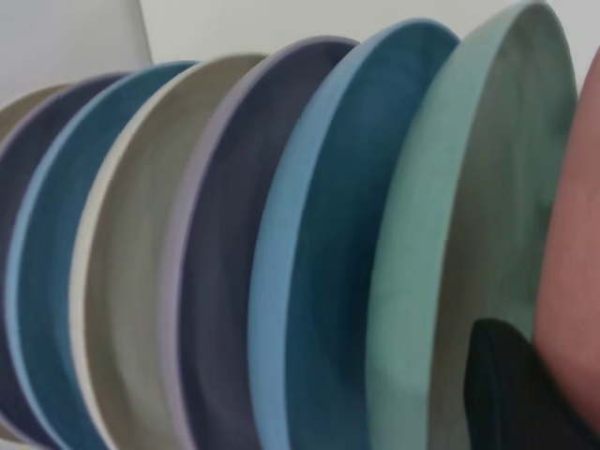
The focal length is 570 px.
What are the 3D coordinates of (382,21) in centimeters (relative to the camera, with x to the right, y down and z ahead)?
(4.3, -12.0, 32.7)

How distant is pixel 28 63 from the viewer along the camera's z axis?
41.1 centimetres

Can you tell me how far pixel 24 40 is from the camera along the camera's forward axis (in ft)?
1.346

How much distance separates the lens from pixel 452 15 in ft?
1.012

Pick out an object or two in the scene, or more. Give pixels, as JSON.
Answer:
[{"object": "green plate", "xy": [469, 262]}]

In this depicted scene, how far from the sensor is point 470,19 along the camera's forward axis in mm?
304

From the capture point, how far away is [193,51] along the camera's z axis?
1.296 feet

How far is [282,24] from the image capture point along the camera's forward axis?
0.358 m

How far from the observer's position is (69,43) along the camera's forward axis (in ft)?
1.372

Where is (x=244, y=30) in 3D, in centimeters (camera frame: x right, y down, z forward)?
(-4.0, -13.0, 37.2)

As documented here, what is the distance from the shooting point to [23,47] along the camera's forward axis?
1.342ft
